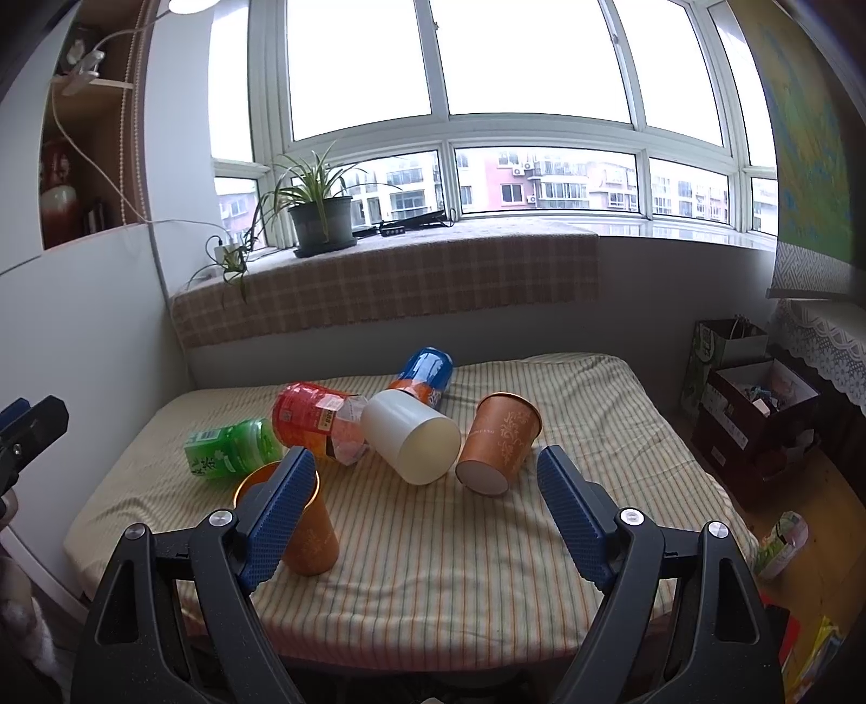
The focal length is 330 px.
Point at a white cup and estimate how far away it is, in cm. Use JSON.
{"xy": [410, 434], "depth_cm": 28.5}
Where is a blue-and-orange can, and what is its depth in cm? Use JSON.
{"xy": [425, 377], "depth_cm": 40.4}
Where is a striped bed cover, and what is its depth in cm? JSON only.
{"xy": [443, 578], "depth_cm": 21.7}
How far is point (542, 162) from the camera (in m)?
1.125
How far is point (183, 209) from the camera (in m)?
0.619
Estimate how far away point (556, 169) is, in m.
1.132
